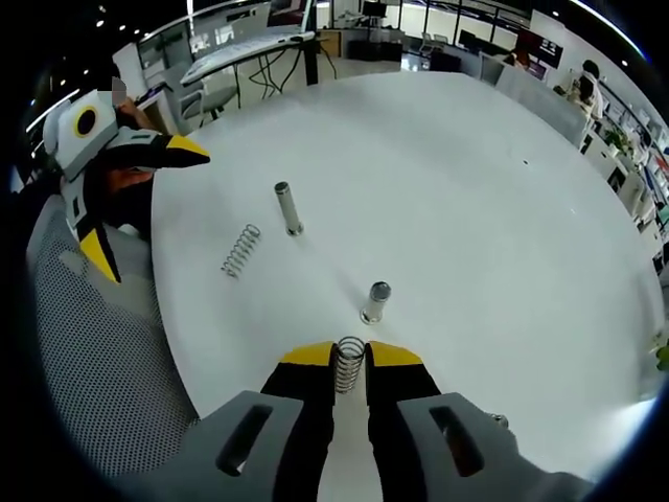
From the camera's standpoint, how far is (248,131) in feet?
1.083

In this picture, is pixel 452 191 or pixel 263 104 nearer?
pixel 452 191

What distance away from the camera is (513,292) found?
0.171 metres

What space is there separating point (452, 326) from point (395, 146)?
0.810ft

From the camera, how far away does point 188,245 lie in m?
0.204

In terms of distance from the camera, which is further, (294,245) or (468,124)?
(468,124)

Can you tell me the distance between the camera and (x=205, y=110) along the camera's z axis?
1.370 meters

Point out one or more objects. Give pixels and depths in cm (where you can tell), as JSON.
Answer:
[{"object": "loose spring", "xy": [241, 252], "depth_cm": 19.9}, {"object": "mesh chair", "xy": [95, 346]}, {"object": "held spring", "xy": [347, 364], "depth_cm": 11.0}]

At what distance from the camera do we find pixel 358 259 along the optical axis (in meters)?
0.194

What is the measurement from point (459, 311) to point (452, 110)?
0.455 meters

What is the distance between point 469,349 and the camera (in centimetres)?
14.7

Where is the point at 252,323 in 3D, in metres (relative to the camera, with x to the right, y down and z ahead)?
(-0.074, 0.062, 0.164)

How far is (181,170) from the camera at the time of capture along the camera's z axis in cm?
28.3

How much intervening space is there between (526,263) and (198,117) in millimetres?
2344

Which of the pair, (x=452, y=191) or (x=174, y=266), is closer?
(x=174, y=266)

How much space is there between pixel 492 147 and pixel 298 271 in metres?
0.397

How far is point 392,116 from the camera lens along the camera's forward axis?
0.346 m

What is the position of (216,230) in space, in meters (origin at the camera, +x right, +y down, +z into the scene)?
(-0.137, -0.019, 0.214)
